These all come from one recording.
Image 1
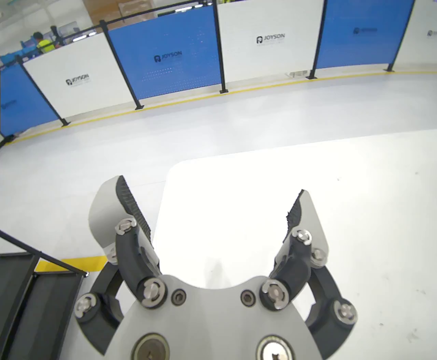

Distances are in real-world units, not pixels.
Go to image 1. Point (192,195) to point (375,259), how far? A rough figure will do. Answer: 34 cm
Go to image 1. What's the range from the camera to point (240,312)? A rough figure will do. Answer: 5 cm
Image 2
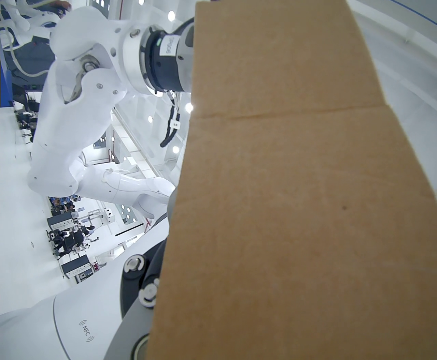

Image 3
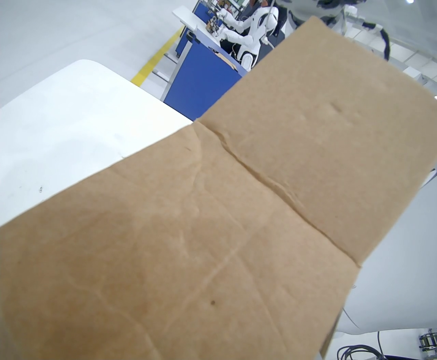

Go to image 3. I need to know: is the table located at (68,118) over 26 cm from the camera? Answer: Yes
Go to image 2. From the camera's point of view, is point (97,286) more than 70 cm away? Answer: No
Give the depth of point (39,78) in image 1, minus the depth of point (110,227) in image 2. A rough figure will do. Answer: -400 cm
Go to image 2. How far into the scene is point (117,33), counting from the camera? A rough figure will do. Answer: 15 cm
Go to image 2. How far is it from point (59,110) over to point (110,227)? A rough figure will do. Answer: 685 cm
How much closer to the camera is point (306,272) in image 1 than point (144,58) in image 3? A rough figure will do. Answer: 199 cm
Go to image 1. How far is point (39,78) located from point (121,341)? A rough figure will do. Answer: 310 cm
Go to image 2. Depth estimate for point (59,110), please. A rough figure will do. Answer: 20 cm
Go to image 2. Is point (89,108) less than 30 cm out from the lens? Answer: Yes
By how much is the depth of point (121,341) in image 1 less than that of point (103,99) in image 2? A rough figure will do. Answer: 15 cm
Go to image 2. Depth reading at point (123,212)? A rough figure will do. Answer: 600 cm
